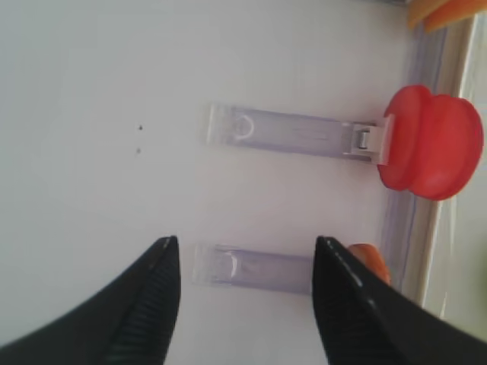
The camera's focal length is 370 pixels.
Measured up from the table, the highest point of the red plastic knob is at 9 centimetres.
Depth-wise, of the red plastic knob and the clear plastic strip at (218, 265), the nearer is the red plastic knob.
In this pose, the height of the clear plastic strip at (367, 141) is 6 centimetres.
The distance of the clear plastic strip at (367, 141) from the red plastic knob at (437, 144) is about 5 centimetres.
